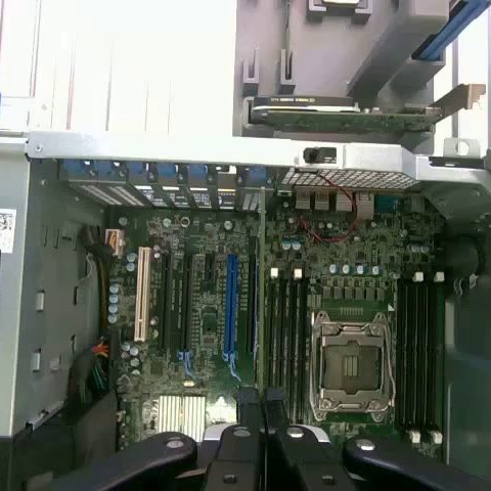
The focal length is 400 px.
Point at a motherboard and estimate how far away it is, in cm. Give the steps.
Position in the image: (305, 296)
Endpoints: (109, 321), (442, 324)
Apparent size = √((442 − 109)² + (324 − 321)²) = 333 px
True size ≈ 31.7 cm
Distance = focal length × true size ÷ apparent size = 400 × 31.7 ÷ 333 = 38.1 cm
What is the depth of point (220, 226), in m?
0.387
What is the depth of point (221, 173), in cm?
26.7
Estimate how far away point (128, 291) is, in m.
0.378
